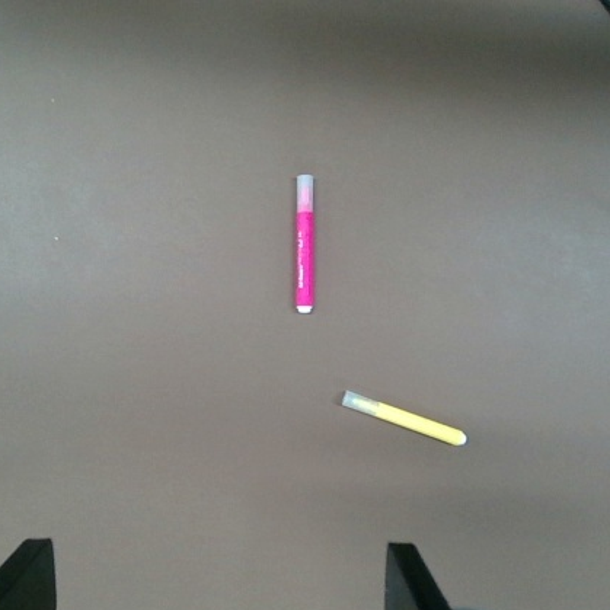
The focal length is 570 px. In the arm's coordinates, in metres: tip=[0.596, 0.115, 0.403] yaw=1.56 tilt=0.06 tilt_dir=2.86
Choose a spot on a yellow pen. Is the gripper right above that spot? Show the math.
Yellow pen: pixel (374, 408)
Spot straight below the gripper: (243, 387)
Offset right in the image ≈ 0.131 m
Offset up in the image ≈ -0.023 m
Image right, in the arm's axes = (cos(yaw), sin(yaw)) = (cos(1.56), sin(1.56)) = (0.011, 1.000)
Image up, in the arm's axes = (-sin(yaw), cos(yaw)) = (-1.000, 0.011)
Move = offset right × image right + offset up × image up = 0.131 × (0.011, 1.000) + (-0.023) × (-1.000, 0.011) = (0.024, 0.131) m
New position = tip + move = (0.596, 0.115) + (0.024, 0.131) = (0.620, 0.246) m
Distance to move = √(0.024² + 0.131²) = 0.133 m
Lined up (within 0.02 m)? 0.133 ≥ 0.02, so no
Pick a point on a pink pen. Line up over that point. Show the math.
Pink pen: pixel (305, 182)
Spot straight below the gripper: (243, 387)
Offset right in the image ≈ 0.063 m
Offset up in the image ≈ 0.200 m
Image right, in the arm's axes = (cos(yaw), sin(yaw)) = (cos(1.56), sin(1.56)) = (0.011, 1.000)
Image up, in the arm's axes = (-sin(yaw), cos(yaw)) = (-1.000, 0.011)
Move = offset right × image right + offset up × image up = 0.063 × (0.011, 1.000) + 0.200 × (-1.000, 0.011) = (-0.199, 0.065) m
New position = tip + move = (0.596, 0.115) + (-0.199, 0.065) = (0.397, 0.180) m
Distance to move = √((-0.199)² + 0.065²) = 0.209 m
Lined up already (within 0.02 m)? 0.209 ≥ 0.02, so no
